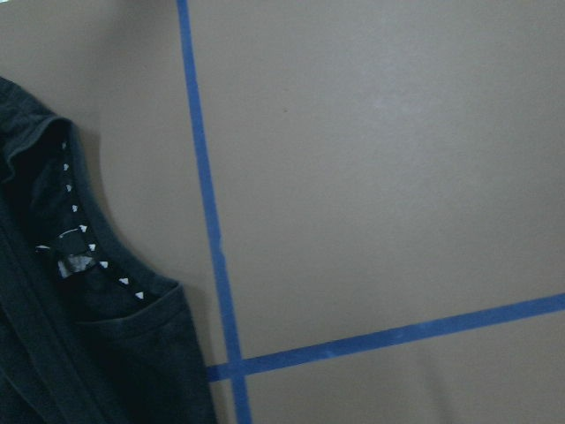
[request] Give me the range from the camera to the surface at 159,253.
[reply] 29.9 cm
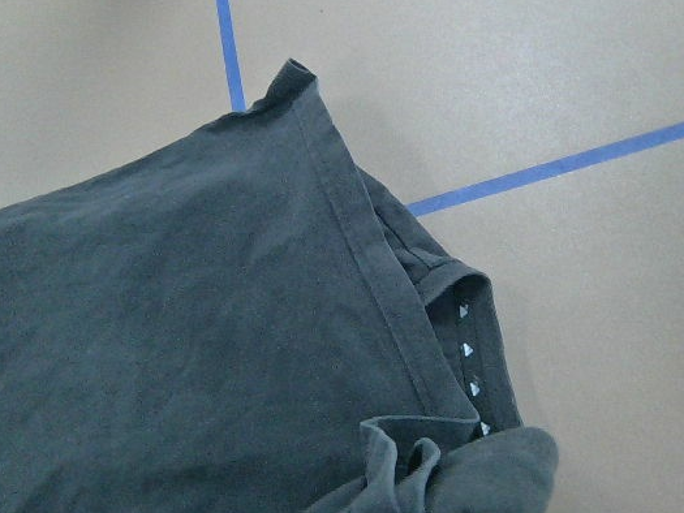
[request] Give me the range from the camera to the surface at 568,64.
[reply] 37.5 cm
